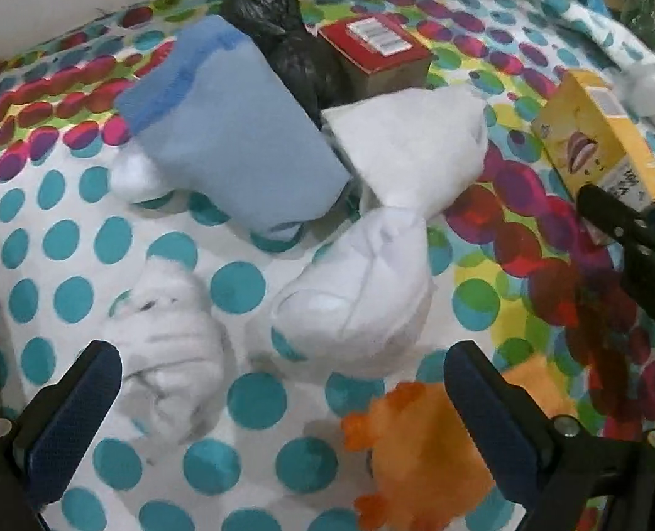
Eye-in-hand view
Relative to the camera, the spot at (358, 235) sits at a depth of 12.8 centimetres.
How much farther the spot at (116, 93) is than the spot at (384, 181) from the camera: 6.3 centimetres.
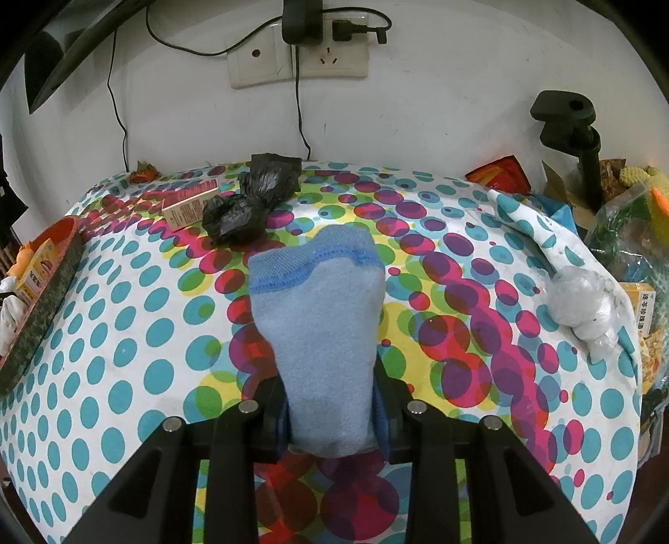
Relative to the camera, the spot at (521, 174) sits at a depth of 23.9 centimetres.
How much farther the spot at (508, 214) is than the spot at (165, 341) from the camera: 5.0 centimetres.
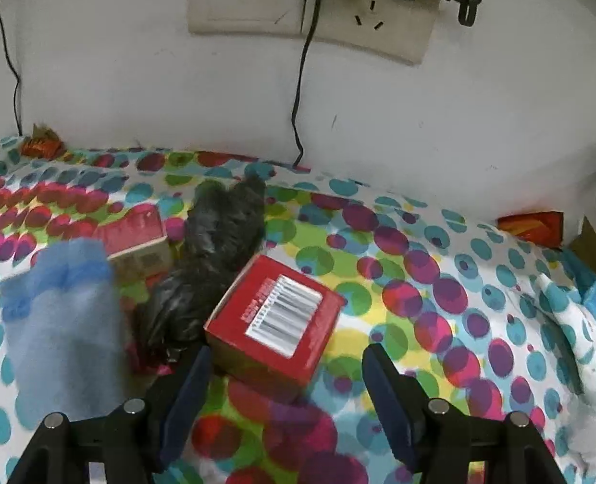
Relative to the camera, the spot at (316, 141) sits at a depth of 23.5 centimetres.
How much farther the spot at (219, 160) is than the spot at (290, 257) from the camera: 5.8 centimetres.
